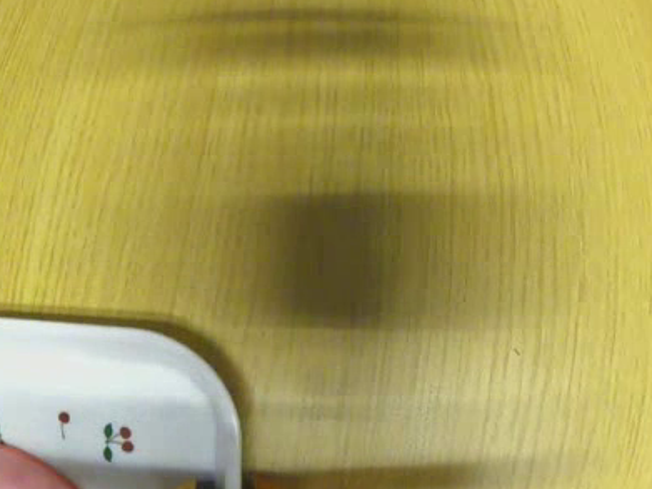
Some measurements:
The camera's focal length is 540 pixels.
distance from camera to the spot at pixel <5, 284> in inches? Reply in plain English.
Depth: 6.2 in.
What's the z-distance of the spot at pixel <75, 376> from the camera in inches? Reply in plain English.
5.8 in, roughly.
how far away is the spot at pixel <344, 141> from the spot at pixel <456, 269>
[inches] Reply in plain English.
approx 2.3 in
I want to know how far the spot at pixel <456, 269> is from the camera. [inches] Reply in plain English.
Roughly 6.2 in.
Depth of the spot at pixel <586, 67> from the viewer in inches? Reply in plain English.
The spot at pixel <586, 67> sits about 7.0 in away.
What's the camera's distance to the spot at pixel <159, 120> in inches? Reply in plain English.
Roughly 6.8 in from the viewpoint.
